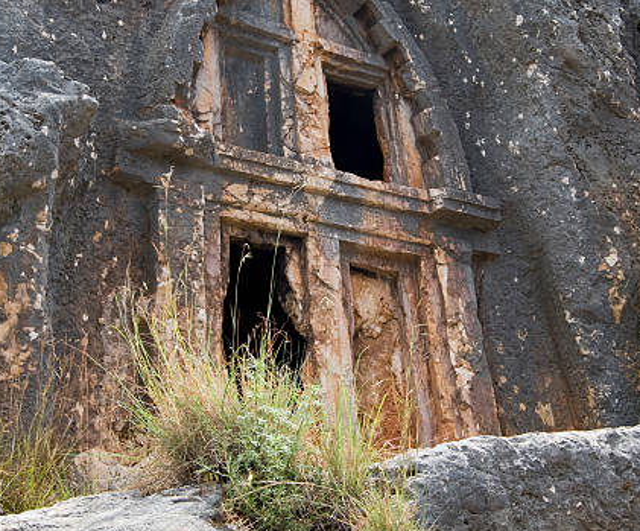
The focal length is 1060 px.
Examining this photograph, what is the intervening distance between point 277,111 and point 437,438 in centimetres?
245

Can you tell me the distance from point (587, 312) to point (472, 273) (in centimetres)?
81

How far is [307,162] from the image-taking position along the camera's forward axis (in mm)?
6986

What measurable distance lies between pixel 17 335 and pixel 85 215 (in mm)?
1291

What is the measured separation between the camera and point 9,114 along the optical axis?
506 centimetres

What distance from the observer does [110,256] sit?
596 cm

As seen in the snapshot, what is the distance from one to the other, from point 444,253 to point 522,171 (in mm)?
860

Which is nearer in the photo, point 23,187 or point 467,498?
point 467,498

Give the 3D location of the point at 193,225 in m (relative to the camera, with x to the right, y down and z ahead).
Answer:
(-0.75, -0.23, 6.24)

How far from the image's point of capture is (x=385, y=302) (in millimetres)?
7197

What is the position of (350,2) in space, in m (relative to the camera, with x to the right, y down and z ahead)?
(0.23, -1.98, 7.98)

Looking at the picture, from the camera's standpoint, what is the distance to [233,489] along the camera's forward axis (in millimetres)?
3212

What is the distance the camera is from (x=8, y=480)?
12.6 feet

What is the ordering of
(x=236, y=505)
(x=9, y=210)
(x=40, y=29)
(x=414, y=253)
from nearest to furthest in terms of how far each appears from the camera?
(x=236, y=505) < (x=9, y=210) < (x=40, y=29) < (x=414, y=253)

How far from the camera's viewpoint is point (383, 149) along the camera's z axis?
780cm

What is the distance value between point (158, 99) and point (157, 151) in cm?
40

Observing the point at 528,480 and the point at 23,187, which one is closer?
the point at 528,480

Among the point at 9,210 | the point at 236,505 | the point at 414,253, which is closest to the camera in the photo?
the point at 236,505

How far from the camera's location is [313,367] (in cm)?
649

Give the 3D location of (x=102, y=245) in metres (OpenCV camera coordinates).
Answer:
(-1.23, -0.11, 5.96)

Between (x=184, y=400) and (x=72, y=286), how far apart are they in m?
2.40

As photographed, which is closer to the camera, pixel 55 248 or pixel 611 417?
pixel 55 248

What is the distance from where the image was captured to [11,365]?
4.73 m
